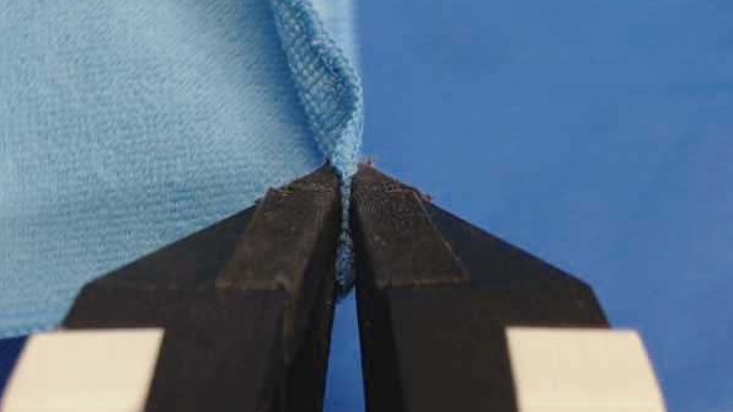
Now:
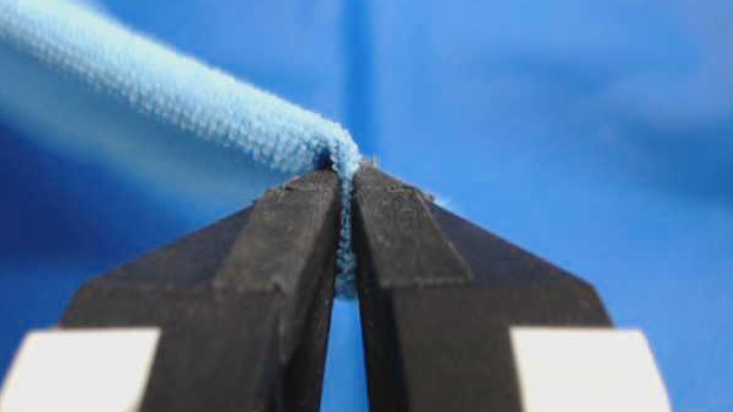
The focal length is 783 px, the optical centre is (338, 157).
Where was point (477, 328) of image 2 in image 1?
on the gripper
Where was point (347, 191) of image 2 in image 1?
moved
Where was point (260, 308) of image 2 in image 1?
on the gripper
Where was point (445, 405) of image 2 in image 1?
on the gripper
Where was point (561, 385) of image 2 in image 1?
on the gripper
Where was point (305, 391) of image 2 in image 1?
on the gripper
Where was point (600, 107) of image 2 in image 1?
out of view
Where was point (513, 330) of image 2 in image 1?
on the gripper
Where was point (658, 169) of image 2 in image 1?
out of view
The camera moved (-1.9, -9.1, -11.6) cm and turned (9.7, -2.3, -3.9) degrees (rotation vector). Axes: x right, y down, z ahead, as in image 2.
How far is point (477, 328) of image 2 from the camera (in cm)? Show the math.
Same point in image 1: it moves with the camera, so can't triangulate
Depth by eye ≈ 8.7 cm
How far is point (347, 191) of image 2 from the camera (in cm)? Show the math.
Same point in image 1: it moved, so can't triangulate
Depth by eye ≈ 14.9 cm
